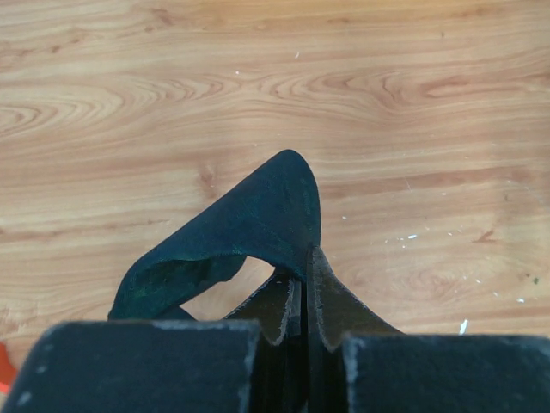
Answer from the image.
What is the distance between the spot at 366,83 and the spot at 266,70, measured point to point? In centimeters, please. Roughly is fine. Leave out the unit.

10

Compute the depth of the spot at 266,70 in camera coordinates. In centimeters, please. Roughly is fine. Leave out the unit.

38

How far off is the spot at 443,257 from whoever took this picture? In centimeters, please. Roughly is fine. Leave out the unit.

35

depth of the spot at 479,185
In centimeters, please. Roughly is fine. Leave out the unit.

36

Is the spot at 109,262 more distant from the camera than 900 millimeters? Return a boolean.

False

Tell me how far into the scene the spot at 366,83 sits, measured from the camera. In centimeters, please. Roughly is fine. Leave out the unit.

38

